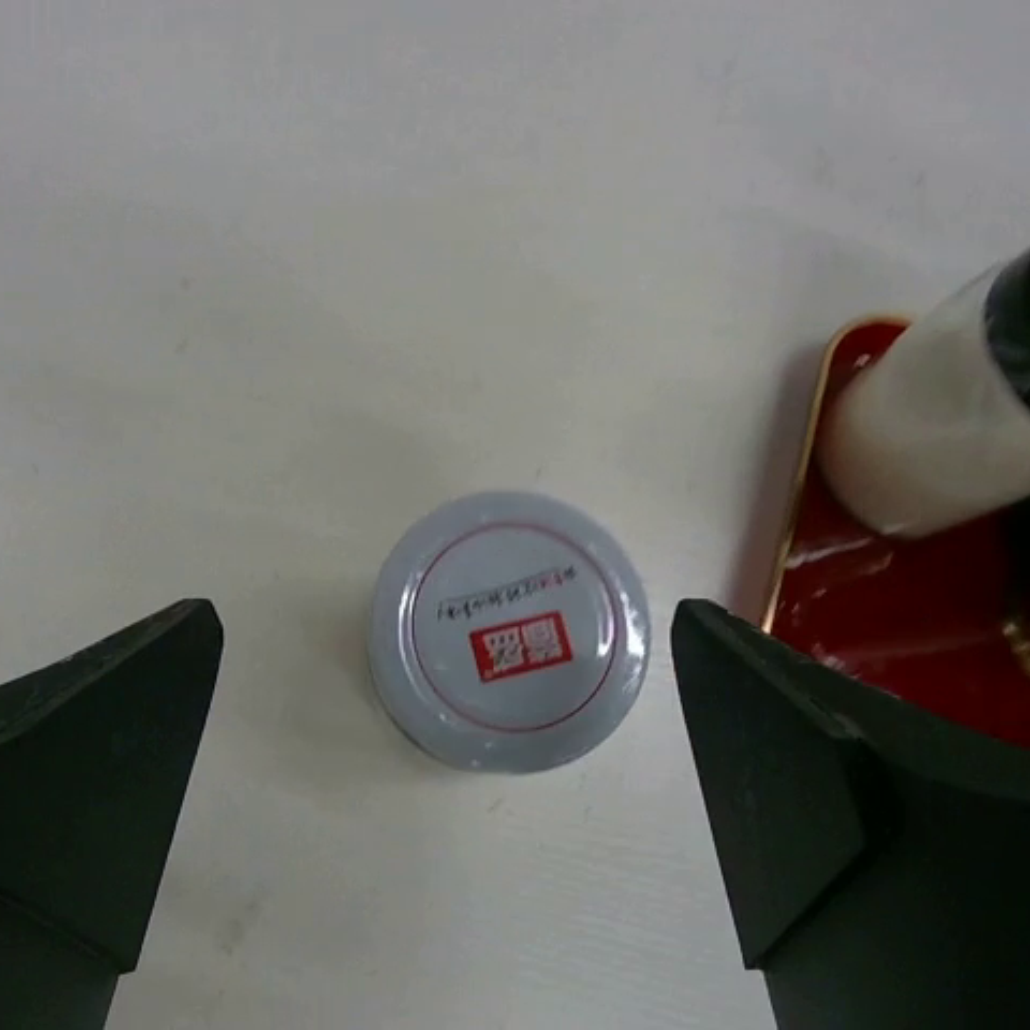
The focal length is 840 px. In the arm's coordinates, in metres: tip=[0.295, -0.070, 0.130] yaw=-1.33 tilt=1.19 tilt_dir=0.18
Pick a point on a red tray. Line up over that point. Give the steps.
Red tray: pixel (906, 616)
Where the gripper would land: (427, 645)
Gap right in the picture ≈ 0.177 m
Gap up in the picture ≈ 0.028 m
Picture right, in the arm's axes = (cos(yaw), sin(yaw)) = (cos(-1.33), sin(-1.33)) = (0.238, -0.971)
Picture up, in the arm's axes = (-sin(yaw), cos(yaw)) = (0.971, 0.238)
Move = gap right × picture right + gap up × picture up = 0.177 × (0.238, -0.971) + 0.028 × (0.971, 0.238) = (0.069, -0.165) m
New position = tip + move = (0.295, -0.070) + (0.069, -0.165) = (0.364, -0.235) m
Length of the move = √(0.069² + (-0.165)²) = 0.179 m
Lined up to begin with (within 0.02 m)? 0.179 ≥ 0.02, so no
